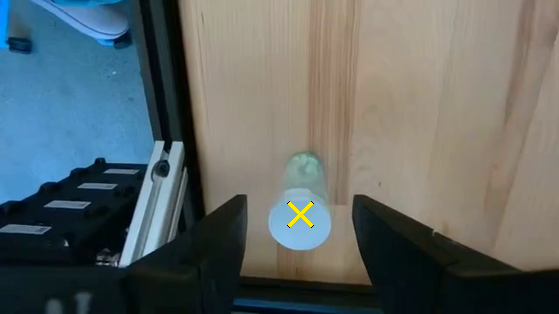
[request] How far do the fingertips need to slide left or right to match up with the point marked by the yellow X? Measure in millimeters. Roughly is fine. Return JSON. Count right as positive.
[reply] {"right_mm": -3}
